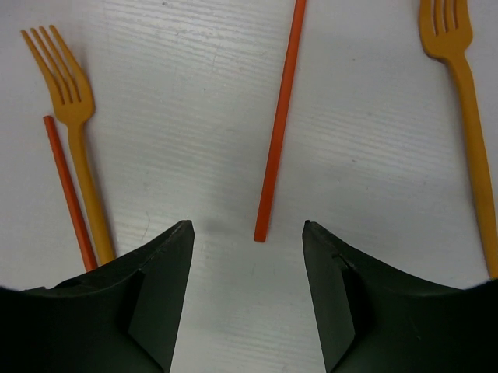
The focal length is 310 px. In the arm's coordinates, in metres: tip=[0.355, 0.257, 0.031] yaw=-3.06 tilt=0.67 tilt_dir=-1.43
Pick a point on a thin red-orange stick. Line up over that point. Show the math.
Thin red-orange stick: pixel (291, 58)
Going straight down, the gripper lands at: (249, 213)
Error right in the image ~ 0.023 m
Error up in the image ~ 0.081 m
Image right, in the arm's axes = (cos(yaw), sin(yaw)) = (cos(-3.06), sin(-3.06)) = (-0.997, -0.082)
Image up, in the arm's axes = (-sin(yaw), cos(yaw)) = (0.082, -0.997)
Move = error right * image right + error up * image up = 0.023 * (-0.997, -0.082) + 0.081 * (0.082, -0.997) = (-0.016, -0.083) m
New position = tip + move = (0.355, 0.257) + (-0.016, -0.083) = (0.339, 0.174) m
Length of the move = sqrt((-0.016)**2 + (-0.083)**2) = 0.085 m
Lined up already (within 0.02 m)? 0.085 >= 0.02, so no
